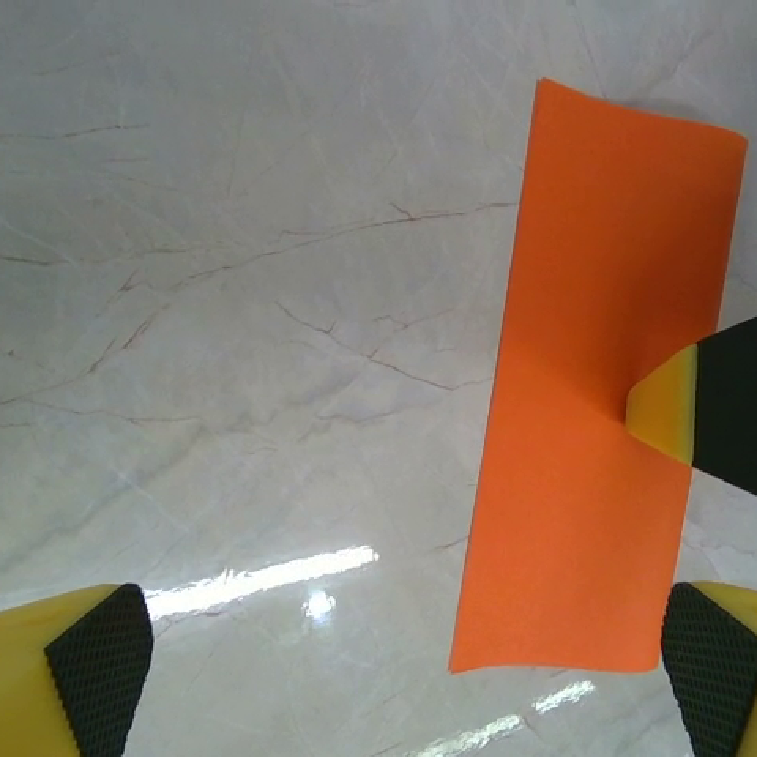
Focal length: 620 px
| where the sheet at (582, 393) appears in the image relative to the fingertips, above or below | above |
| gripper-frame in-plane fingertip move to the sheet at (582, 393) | right by 6 centimeters and down by 3 centimeters |
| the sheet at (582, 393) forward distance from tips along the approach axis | 13 centimeters |
